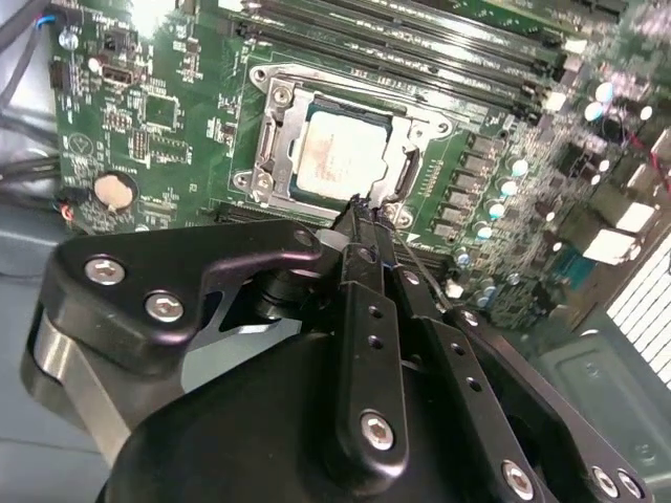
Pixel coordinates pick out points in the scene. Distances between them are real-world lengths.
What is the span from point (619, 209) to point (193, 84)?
22.2 centimetres

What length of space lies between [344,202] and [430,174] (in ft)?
0.160

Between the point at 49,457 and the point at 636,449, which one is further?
the point at 636,449

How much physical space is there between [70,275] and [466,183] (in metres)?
0.196

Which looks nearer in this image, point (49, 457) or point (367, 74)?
point (49, 457)

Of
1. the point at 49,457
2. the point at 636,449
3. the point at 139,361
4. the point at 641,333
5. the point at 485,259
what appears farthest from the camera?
the point at 485,259

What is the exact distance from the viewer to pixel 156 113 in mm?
207

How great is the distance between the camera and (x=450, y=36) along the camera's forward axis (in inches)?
7.34

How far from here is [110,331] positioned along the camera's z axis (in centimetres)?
6.5

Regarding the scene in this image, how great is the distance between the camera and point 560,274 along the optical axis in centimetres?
25.7

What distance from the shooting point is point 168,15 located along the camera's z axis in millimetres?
184

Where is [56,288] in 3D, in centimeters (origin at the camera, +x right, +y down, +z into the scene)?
(-4.4, 0.6, 6.6)

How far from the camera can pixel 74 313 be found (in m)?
0.065

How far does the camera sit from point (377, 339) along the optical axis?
0.084m

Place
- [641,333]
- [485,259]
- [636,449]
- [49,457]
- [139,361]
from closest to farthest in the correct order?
[139,361]
[49,457]
[636,449]
[641,333]
[485,259]

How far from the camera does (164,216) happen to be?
23.8 centimetres

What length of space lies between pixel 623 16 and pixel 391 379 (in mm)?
195

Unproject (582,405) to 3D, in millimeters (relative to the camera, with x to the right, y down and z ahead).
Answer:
(122, 76, 202)

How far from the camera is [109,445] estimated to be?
0.209 ft

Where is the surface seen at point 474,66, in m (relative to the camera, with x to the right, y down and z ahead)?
(0.066, -0.086, 0.193)

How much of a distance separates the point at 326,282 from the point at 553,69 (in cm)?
15.3

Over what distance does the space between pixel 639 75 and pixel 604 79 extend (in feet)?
0.054

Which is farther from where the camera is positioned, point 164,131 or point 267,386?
point 164,131
